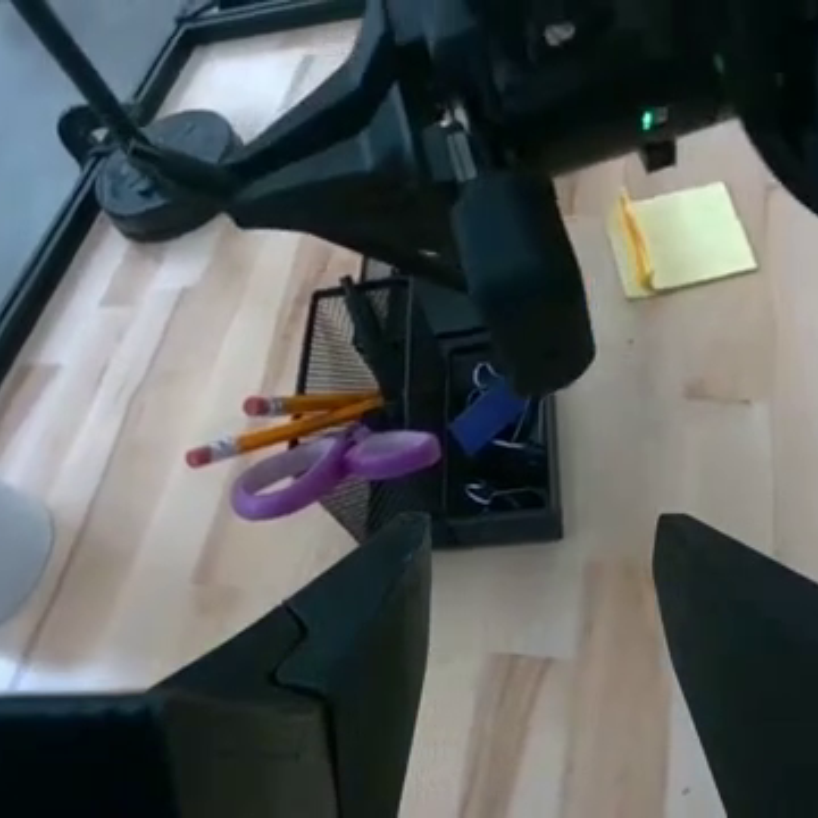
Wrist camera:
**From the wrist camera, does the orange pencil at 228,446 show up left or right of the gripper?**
Left, no doubt.

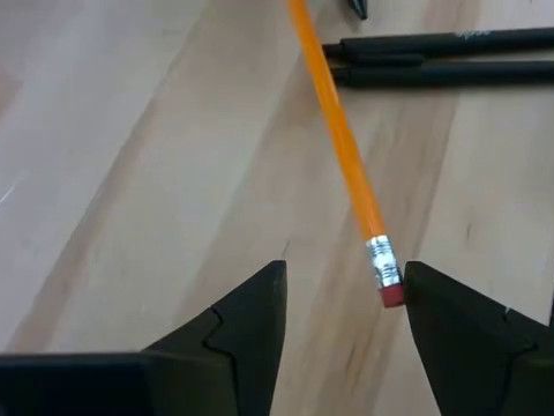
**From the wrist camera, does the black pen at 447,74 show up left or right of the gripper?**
Right, no doubt.

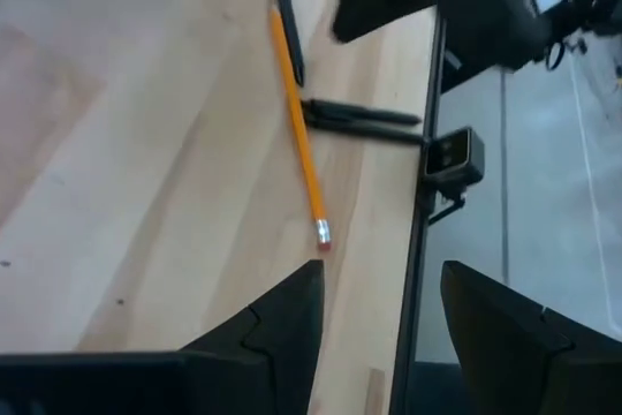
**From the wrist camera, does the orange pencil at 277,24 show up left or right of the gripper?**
Left, no doubt.

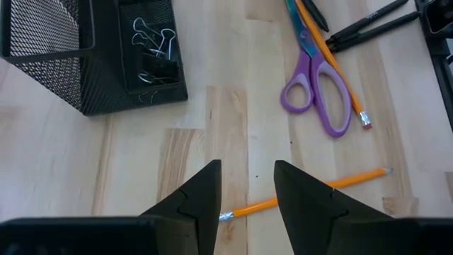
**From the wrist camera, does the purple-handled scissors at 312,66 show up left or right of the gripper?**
Right, no doubt.

